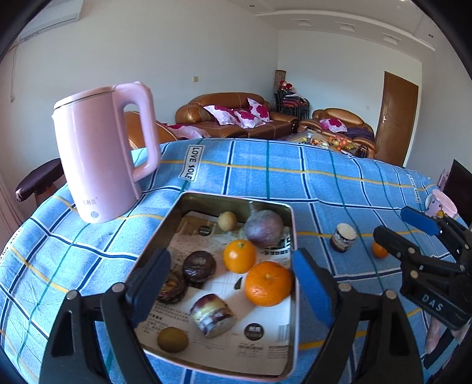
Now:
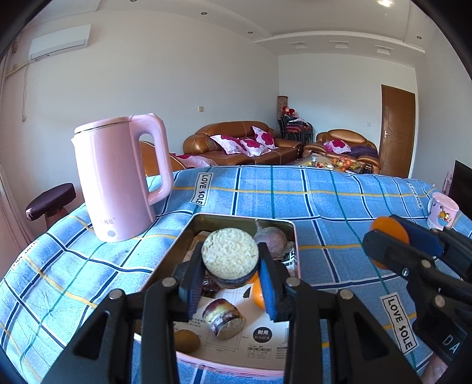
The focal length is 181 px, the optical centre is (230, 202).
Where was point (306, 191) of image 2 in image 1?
[304, 171]
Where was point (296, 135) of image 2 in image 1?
[291, 109]
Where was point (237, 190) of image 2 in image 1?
[229, 165]
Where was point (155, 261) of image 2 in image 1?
[140, 246]
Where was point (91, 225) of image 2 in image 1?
[74, 205]
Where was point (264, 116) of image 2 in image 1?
[260, 89]
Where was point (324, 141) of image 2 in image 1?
[321, 118]
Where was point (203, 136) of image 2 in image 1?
[196, 106]
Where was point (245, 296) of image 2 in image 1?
[236, 287]
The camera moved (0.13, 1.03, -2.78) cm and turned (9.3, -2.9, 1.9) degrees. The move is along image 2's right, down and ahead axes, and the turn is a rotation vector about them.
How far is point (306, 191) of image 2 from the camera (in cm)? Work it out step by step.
In image 1: (304, 171)
Lens distortion: too large to triangulate
Estimated depth ≈ 38.1 cm
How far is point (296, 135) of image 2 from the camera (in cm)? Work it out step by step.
In image 1: (291, 109)
Lens distortion: too large to triangulate
Estimated depth ≈ 356.2 cm
